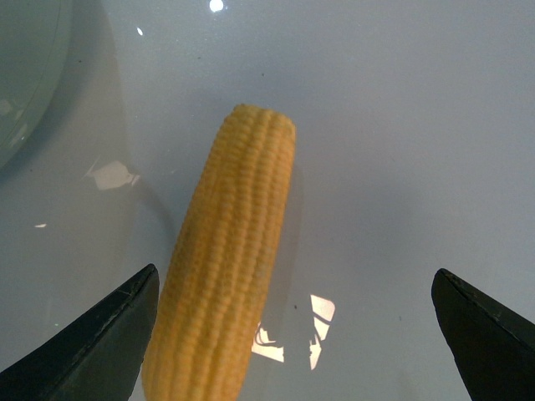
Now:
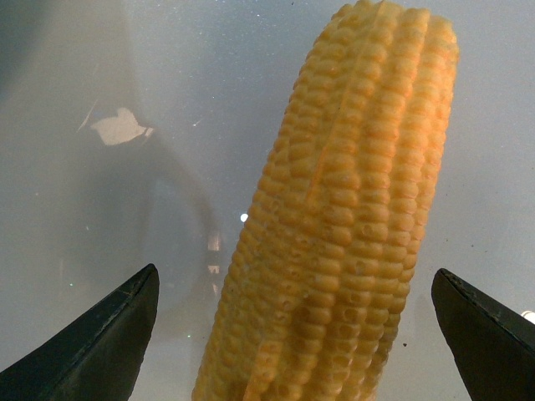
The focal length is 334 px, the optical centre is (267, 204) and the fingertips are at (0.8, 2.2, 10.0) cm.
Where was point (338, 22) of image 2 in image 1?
[231, 113]
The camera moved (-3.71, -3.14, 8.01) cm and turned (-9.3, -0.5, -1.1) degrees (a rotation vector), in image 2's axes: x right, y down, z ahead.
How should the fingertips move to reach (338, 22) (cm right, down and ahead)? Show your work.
In image 1: (231, 113)
Lens distortion: small
With the camera's turn undone = (231, 113) rotated by (9.3, 0.5, 1.1) degrees = (234, 51)
Disparity in x = 234 − 338 = -104 px
Pixels from centre = 234 − 267 = -33 px
Depth = (focal length × move right − pixels from centre × move ahead) ÷ disparity = (334 × (-3.71) − (-33) × 8.01) ÷ (-104) = (-1239.14 − (-264.33)) ÷ (-104) = -974.81 ÷ (-104) = 9.4 cm
Right of the camera = (x − centre x) × depth ÷ focal length = (338 − 267) × 9.4 ÷ 334 = 2.0 cm
Down from the camera = (y − centre y) × depth ÷ focal length = (22 − 204) × 9.4 ÷ 334 = -5.1 cm
Offset = (right, down, depth) − fingertips = (2.0, -5.1, 9.4) − (0.8, 2.2, 10.0) = (1.2, -7.3, -0.6) cm
Would closing now pinch that exact spot? no
